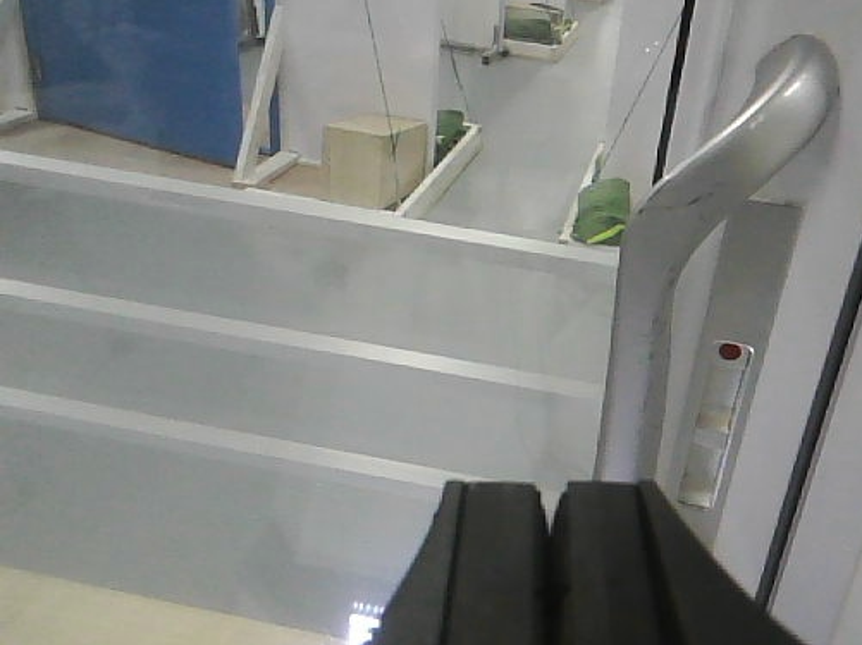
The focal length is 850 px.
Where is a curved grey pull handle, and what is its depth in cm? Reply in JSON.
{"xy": [794, 95], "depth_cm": 28.4}
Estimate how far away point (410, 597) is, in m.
0.088
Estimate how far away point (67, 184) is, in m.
0.379
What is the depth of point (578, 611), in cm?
8.5
